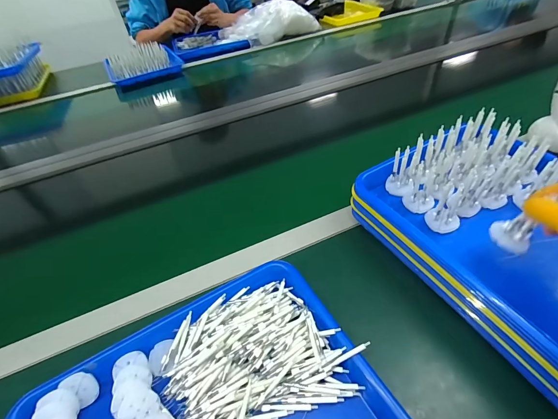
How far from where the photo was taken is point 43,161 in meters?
1.329

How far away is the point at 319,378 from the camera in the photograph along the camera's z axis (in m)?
0.297

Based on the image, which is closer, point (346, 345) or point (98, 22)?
point (346, 345)

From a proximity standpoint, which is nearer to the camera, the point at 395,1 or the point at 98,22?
the point at 395,1

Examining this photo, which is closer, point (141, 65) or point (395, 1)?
point (141, 65)

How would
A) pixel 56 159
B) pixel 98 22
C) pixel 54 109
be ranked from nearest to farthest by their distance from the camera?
pixel 54 109 → pixel 56 159 → pixel 98 22

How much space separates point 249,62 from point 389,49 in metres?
0.636

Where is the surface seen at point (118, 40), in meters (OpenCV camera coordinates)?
(-0.917, -0.965, 1.680)

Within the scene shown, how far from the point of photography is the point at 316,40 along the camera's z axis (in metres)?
1.183

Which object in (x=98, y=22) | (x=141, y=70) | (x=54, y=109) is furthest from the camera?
(x=98, y=22)

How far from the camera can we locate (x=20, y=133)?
1.110 metres

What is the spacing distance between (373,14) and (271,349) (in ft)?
4.447

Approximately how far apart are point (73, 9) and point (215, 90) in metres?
0.822

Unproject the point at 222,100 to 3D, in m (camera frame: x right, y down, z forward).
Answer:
(-0.298, -0.570, 1.542)

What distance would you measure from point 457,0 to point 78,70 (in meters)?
1.703

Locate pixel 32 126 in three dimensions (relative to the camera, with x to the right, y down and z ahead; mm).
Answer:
(-947, -318, 1131)

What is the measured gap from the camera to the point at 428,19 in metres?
1.239

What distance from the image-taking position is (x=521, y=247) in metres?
0.295

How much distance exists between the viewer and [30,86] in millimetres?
1049

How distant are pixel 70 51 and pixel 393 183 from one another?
71.65 inches

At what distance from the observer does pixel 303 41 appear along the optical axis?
3.869ft

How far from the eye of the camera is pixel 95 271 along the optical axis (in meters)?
0.831

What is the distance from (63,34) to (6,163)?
0.791m
